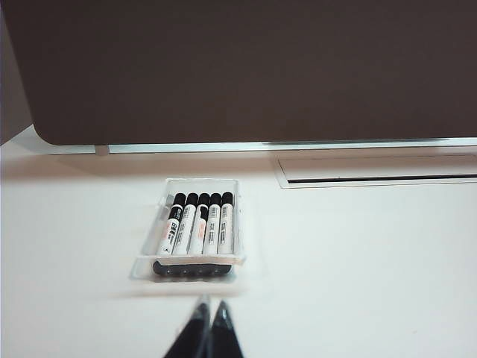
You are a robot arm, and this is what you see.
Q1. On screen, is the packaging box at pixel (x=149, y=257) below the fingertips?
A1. No.

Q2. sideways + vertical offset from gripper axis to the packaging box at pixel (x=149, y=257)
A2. It's 83 mm to the left and 140 mm down.

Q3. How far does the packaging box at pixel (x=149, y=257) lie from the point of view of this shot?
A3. Estimated at 321 mm.

